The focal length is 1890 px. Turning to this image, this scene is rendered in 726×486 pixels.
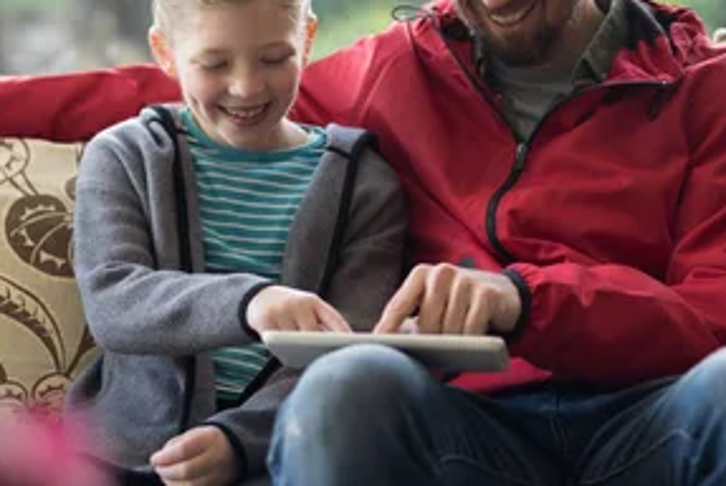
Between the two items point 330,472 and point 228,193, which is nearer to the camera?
point 330,472

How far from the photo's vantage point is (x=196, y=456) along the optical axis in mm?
1866

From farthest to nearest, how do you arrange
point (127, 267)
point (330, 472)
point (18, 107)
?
point (18, 107) → point (127, 267) → point (330, 472)

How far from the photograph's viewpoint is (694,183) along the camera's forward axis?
2.12 metres

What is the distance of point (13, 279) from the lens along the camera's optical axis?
225 cm

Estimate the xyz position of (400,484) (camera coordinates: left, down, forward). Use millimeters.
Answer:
(-34, 215, 1678)

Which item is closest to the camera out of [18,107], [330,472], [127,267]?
[330,472]

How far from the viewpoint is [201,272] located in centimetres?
206

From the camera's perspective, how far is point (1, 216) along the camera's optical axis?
2.29 m

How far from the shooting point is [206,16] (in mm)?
2034

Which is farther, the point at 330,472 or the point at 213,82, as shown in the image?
the point at 213,82

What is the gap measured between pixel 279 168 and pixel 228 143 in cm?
6

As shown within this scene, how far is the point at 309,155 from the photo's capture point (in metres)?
2.15

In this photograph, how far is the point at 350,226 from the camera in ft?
6.90

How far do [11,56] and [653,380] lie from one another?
193 centimetres

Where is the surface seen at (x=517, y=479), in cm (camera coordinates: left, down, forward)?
(-15, 23, 187)

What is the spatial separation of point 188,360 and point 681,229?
566 mm

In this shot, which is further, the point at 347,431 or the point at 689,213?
the point at 689,213

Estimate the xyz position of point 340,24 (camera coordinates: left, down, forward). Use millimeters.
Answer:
(42, -403, 3478)

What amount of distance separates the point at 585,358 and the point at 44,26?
1897 millimetres

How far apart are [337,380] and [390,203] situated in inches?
18.7

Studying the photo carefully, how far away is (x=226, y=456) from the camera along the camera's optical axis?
1.88m

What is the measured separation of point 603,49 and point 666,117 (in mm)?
112
